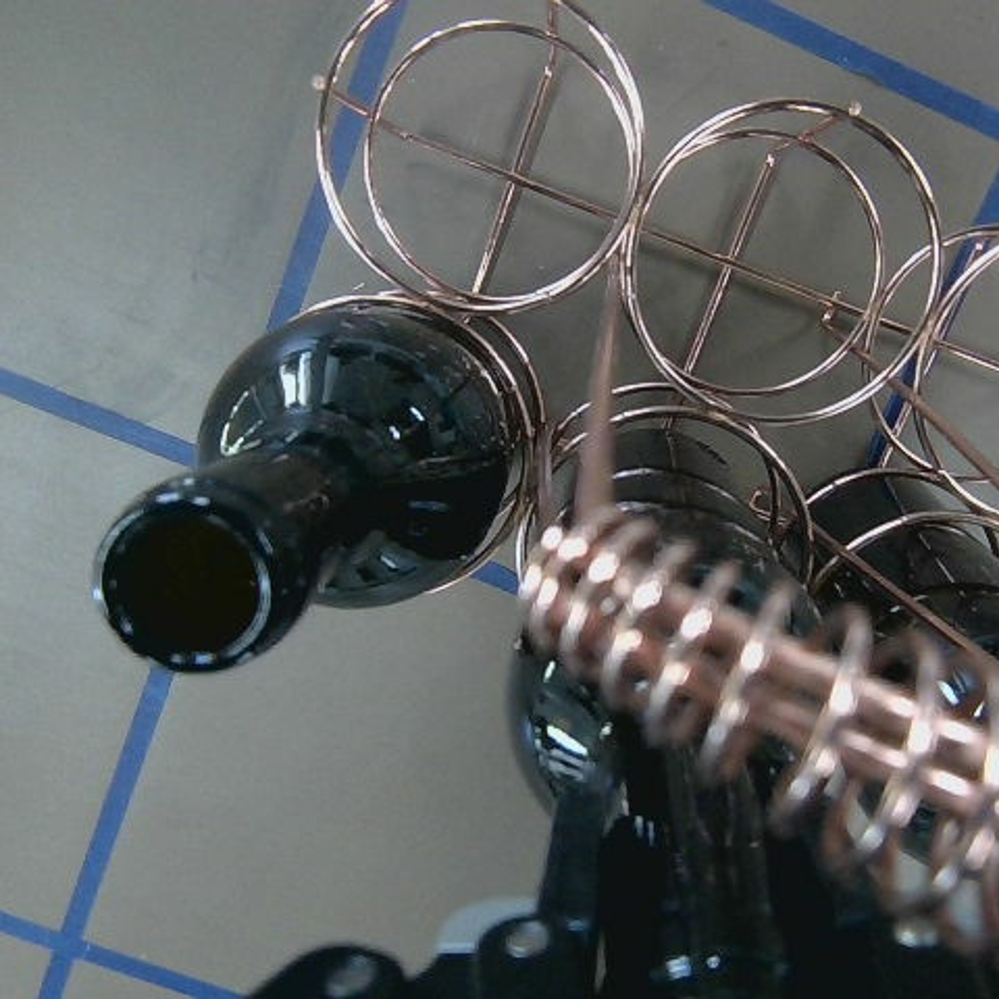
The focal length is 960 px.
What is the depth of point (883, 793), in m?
0.115
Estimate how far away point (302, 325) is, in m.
0.215
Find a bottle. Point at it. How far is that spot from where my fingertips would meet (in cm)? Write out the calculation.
Where the fingertips would meet: at (693, 855), depth ≈ 16.0 cm
Bottle: at (354, 477), depth ≈ 17.6 cm
Forward = object depth - fingertip depth = 17.6 - 16.0 = 1.6 cm
Right of the fingertips ≈ -6.1 cm
Down from the fingertips ≈ -6.3 cm
Straight-line distance = sqrt(forward^2 + right^2 + down^2) = sqrt(1.6^2 + (-6.1)^2 + (-6.3)^2) = 8.9 cm
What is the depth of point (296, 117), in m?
0.355
